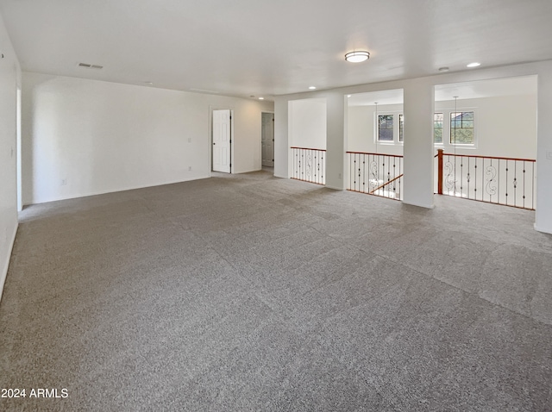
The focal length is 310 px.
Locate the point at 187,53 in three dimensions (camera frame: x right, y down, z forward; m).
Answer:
(-1.24, -2.14, 4.36)

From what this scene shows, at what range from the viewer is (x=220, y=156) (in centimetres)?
1080

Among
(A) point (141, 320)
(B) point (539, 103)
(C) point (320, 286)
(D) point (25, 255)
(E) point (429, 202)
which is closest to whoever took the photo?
(A) point (141, 320)

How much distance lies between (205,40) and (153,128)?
4783 mm

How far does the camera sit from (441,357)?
6.48ft

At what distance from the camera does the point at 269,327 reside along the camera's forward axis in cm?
227

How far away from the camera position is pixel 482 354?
200cm

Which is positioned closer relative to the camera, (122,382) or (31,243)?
(122,382)

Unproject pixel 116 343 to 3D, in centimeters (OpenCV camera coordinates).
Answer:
(-107, 92, 209)

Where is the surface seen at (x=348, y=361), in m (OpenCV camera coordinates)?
(0.45, 0.97, 1.94)

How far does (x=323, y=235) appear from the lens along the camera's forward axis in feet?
14.2

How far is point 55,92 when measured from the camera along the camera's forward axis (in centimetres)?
626

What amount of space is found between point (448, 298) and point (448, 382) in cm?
108

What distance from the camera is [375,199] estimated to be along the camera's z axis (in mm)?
6730

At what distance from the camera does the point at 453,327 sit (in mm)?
2285

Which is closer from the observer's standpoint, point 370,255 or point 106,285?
point 106,285

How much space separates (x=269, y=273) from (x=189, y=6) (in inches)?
102

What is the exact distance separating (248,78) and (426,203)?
169 inches

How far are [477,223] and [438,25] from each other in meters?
3.19

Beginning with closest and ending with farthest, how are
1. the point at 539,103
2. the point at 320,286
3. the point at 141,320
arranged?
the point at 141,320
the point at 320,286
the point at 539,103

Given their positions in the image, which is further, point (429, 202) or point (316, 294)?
point (429, 202)

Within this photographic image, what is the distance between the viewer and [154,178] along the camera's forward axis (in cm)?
818

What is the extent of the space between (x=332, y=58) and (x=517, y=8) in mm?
2261
